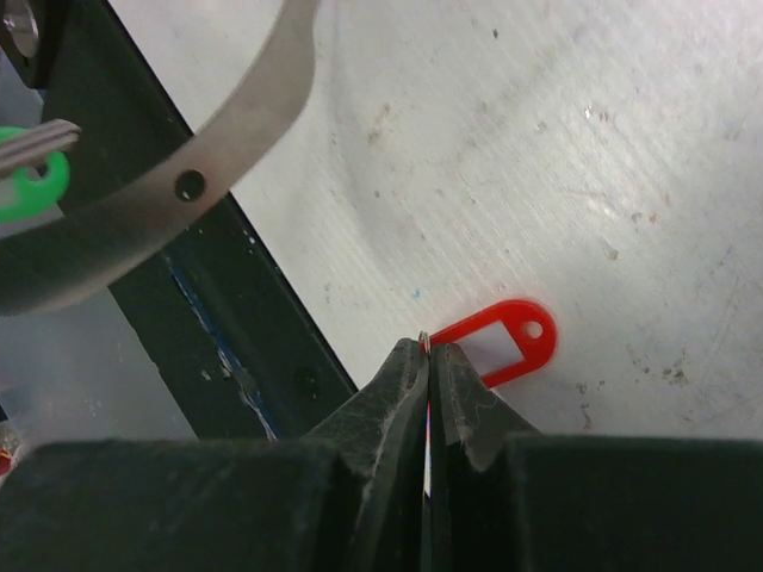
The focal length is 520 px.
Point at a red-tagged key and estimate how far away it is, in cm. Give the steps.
Position in the image: (507, 336)
Edge pixels: (482, 310), (514, 377)
Span in the image = √((514 − 482)² + (377 − 310)²) = 74 px
Physical span ≈ 2.2 cm
Distance from the camera = focal length × physical span / span in the image = 520 × 2.2 / 74 = 15.5 cm
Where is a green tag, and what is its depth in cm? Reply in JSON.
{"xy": [12, 199], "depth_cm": 11.5}
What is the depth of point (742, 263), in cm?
11.2
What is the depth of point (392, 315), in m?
0.18
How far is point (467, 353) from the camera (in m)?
0.16
